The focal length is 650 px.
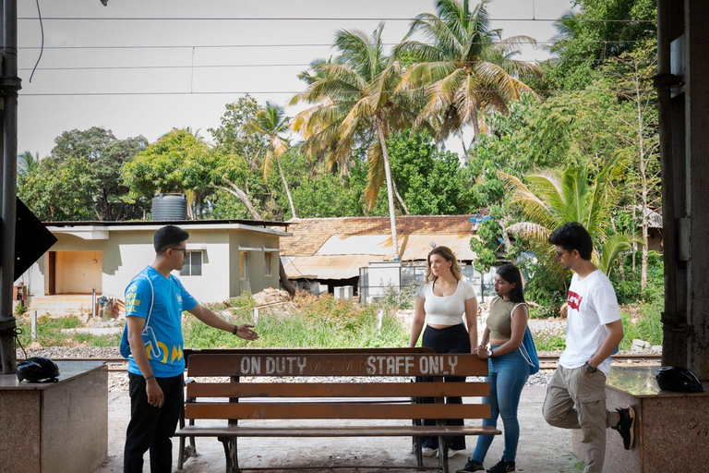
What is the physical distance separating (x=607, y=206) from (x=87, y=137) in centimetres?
4789

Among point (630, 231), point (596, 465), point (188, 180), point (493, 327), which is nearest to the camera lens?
point (596, 465)

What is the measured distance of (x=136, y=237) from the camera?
2419cm

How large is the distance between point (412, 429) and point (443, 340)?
1045mm

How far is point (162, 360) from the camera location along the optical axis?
4328 mm

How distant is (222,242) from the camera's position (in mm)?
23734

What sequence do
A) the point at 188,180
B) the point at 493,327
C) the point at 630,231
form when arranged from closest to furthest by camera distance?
the point at 493,327
the point at 630,231
the point at 188,180

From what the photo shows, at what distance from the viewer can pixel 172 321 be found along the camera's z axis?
4398 mm

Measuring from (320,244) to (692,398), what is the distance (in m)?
28.8

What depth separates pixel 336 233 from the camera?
33.4 meters

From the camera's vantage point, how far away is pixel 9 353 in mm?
4949

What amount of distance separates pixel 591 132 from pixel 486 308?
7.49 m

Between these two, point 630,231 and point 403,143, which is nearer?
point 630,231

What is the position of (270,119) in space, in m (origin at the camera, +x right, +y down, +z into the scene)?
(-5.71, -7.89, 44.06)

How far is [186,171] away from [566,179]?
22.1 meters

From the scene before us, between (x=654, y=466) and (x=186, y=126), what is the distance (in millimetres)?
52705

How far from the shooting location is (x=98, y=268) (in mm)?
29484

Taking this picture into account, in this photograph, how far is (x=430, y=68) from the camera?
99.0 ft

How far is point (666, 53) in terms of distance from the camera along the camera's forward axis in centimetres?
502

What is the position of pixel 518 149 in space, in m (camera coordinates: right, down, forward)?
(5.70, -3.04, 22.70)

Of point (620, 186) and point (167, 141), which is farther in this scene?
point (167, 141)

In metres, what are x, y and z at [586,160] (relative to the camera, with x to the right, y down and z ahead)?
(7.44, -2.44, 20.89)
